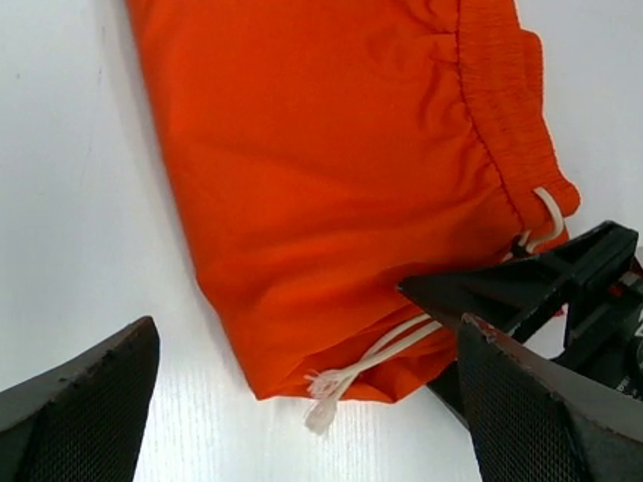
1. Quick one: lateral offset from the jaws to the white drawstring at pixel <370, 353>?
Right: 0.04 m
